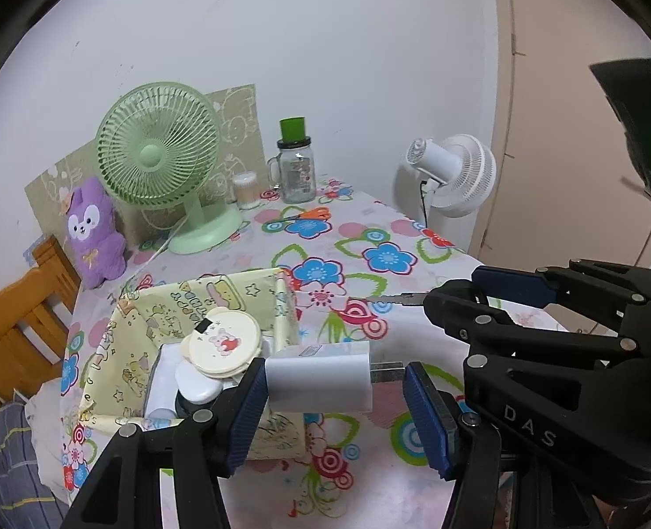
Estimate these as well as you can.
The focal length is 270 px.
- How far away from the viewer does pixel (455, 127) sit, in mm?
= 890
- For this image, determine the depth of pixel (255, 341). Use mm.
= 223
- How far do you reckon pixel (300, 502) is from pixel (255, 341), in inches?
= 5.9
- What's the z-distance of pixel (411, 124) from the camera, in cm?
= 79.1
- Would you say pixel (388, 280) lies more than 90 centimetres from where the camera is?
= No.
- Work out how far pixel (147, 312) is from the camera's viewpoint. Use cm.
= 25.9
